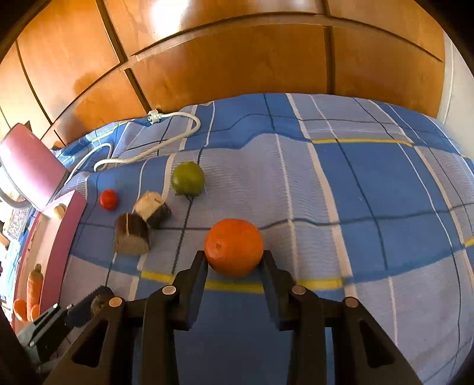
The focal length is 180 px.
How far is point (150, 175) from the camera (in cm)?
20.5
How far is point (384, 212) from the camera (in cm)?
11.8
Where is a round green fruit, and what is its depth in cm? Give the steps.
Position in the image: (188, 175)
Edge pixels: (187, 161), (187, 195)
Size in pixels = 195 - 161 = 34 px
Actual size ≈ 3.2 cm
Distance from the camera = focal length × actual size / size in pixels = 180 × 3.2 / 34 = 16.9 cm
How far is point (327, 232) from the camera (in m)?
0.124
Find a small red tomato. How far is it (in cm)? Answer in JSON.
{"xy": [109, 198], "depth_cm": 18.9}
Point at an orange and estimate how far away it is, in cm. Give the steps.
Position in the image: (234, 242)
Edge pixels: (204, 248), (263, 248)
Size in pixels = 263 - 204 = 59 px
Actual size ≈ 3.6 cm
Distance from the camera = focal length × actual size / size in pixels = 180 × 3.6 / 59 = 11.0 cm
